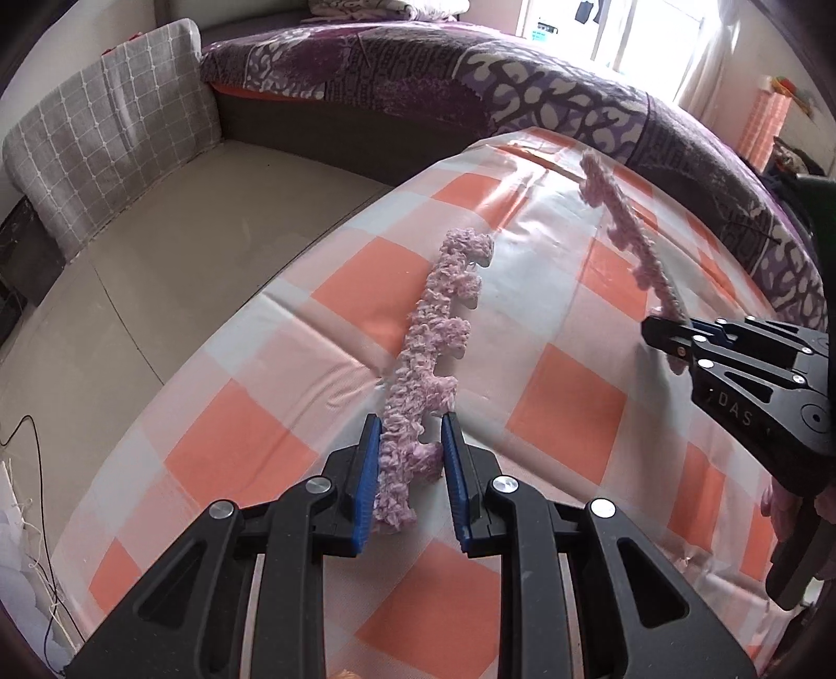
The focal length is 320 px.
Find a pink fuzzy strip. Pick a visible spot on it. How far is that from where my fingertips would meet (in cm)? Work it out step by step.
Where the fingertips would meet: at (411, 430), depth: about 13.1 cm
Pink fuzzy strip: at (416, 392), depth: about 12.4 cm
Forward = object depth - fingertip depth = 12.4 - 13.1 = -0.7 cm
Right of the fingertips: about 0.2 cm
Down from the fingertips: about -1.7 cm
Total distance = sqrt(forward^2 + right^2 + down^2) = sqrt((-0.7)^2 + 0.2^2 + (-1.7)^2) = 1.8 cm
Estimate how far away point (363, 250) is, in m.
0.17
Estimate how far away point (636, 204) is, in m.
0.24
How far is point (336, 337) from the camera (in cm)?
14.7
